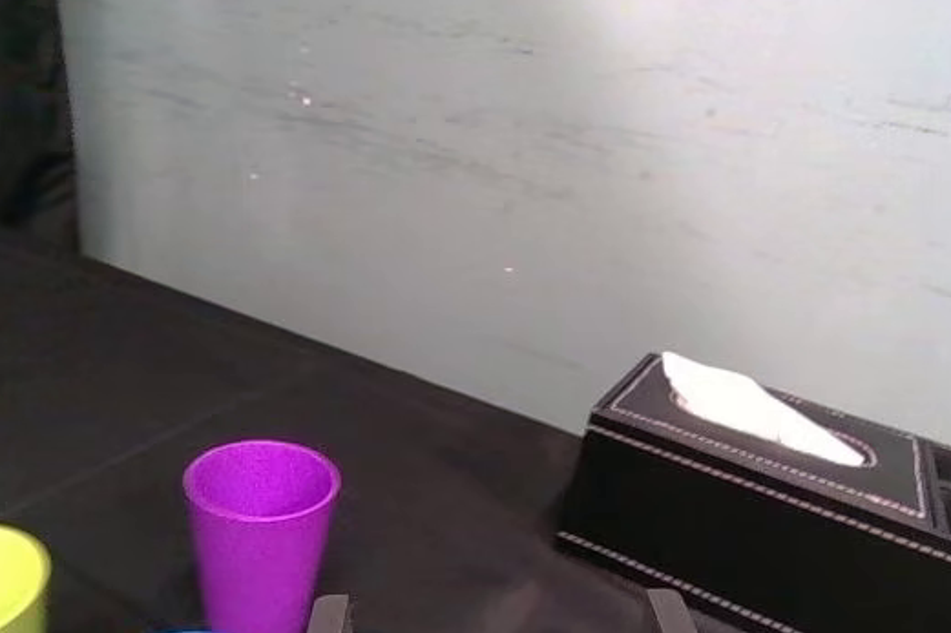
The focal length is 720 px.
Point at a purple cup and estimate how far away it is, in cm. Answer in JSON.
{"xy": [260, 495], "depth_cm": 34.9}
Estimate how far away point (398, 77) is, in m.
0.837
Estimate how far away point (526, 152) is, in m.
0.788
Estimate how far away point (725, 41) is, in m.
0.664
